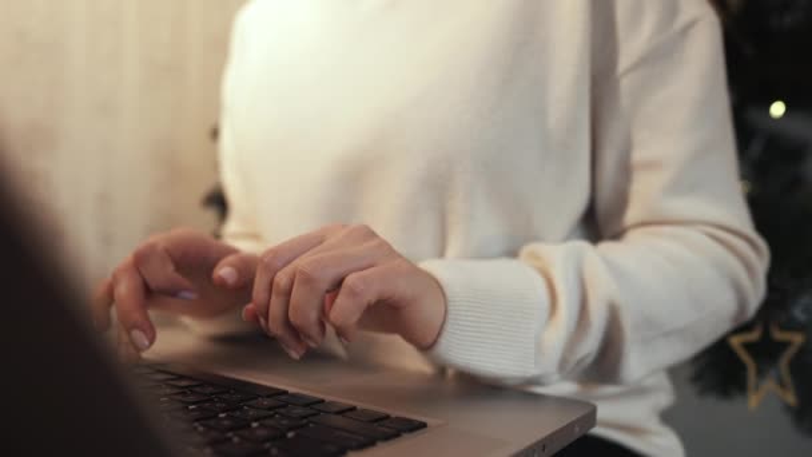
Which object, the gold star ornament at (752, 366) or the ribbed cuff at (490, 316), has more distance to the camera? The gold star ornament.
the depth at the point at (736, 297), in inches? About 35 inches.
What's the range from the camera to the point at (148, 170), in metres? About 1.44 metres.
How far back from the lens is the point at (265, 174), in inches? About 42 inches.
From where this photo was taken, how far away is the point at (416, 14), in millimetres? About 994 millimetres.
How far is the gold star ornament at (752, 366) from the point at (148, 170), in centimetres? About 80 centimetres.
